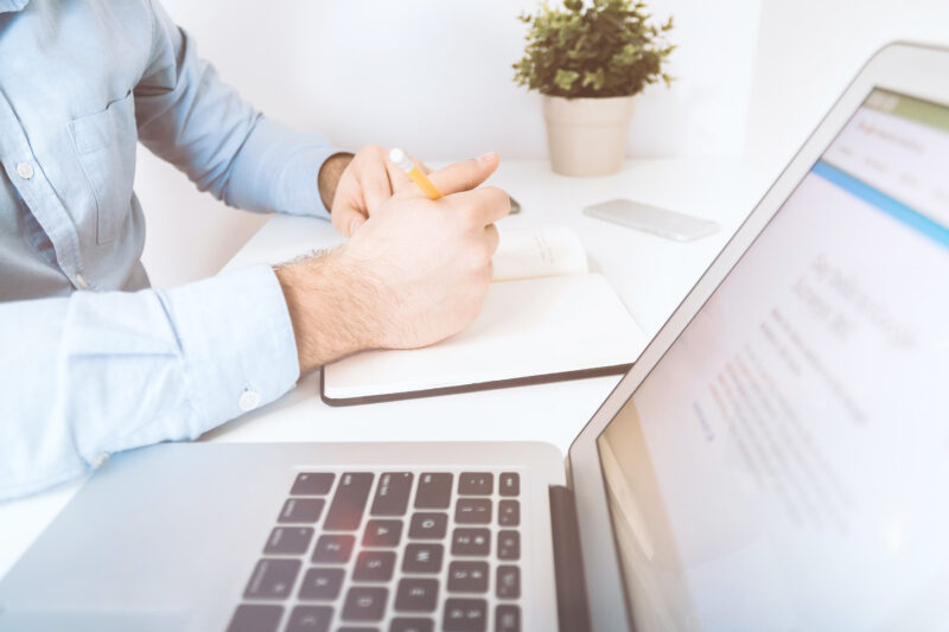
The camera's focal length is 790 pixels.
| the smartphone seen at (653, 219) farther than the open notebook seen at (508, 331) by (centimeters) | 20.6 |
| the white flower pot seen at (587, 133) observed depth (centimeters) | 88.2 |
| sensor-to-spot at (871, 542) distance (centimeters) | 26.7 |
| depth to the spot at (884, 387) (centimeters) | 27.9 |
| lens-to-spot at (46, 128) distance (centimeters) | 63.5 |
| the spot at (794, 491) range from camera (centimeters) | 29.5 |
